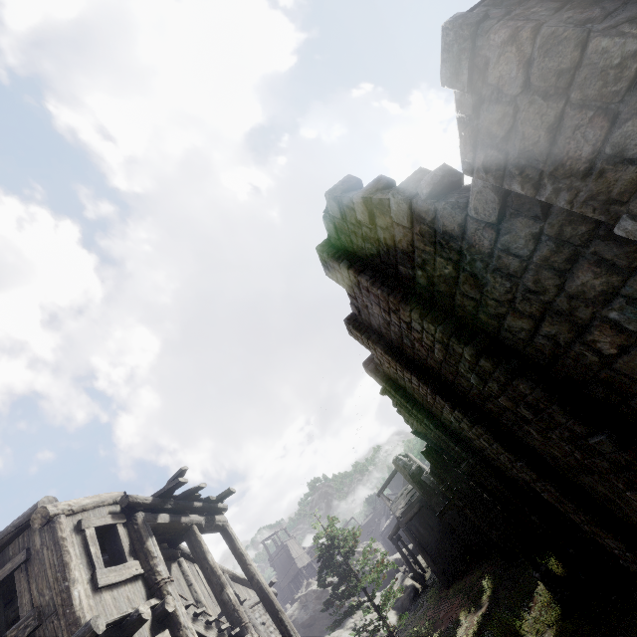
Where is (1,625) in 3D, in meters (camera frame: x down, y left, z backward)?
(5.83, 6.01, -6.04)

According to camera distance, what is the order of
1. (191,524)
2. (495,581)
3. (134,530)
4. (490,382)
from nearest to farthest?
(490,382), (134,530), (191,524), (495,581)

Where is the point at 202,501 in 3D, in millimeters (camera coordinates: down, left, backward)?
(6474, 4110, -11289)

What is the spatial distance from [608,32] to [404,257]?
4.48 m

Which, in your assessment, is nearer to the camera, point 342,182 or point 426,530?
point 342,182

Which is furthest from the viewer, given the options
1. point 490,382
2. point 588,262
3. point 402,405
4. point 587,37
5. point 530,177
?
point 402,405

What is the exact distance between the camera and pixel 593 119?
2287 millimetres

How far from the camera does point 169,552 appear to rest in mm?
11617

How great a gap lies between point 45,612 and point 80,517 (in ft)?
5.88

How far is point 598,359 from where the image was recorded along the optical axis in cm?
442

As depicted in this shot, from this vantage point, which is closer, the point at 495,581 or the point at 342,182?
the point at 342,182

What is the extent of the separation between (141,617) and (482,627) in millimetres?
16832

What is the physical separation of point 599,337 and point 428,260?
107 inches

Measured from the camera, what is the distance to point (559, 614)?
37.2ft

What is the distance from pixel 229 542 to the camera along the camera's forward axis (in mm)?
11500

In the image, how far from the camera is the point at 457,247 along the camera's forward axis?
4996 millimetres

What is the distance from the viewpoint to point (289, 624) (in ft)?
33.2

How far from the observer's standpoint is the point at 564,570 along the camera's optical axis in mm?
12547

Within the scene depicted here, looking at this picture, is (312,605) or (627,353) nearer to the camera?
(627,353)

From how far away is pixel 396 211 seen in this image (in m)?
5.45

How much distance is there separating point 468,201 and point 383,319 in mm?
6047

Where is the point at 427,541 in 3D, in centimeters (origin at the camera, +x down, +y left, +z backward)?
(1785, -870, -2544)

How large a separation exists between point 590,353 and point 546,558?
1629 cm
